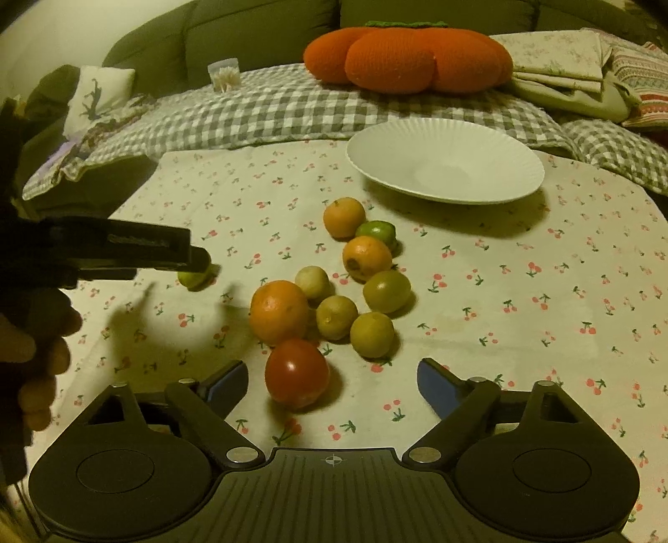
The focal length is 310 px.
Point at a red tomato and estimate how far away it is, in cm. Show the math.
Location: (297, 373)
Edges: (279, 344), (312, 403)
Apparent size = √((312 - 279)² + (403 - 344)²) = 68 px
Actual size ≈ 3.6 cm
Distance = focal length × actual size / apparent size = 310 × 3.6 / 68 = 16.4 cm
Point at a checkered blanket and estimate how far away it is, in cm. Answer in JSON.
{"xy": [266, 113], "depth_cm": 42.0}
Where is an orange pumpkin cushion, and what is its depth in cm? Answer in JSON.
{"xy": [409, 59], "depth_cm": 32.1}
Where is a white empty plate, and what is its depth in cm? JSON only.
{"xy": [444, 161], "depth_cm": 33.3}
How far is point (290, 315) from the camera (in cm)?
17.8
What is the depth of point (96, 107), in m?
0.81
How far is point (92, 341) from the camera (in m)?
0.22
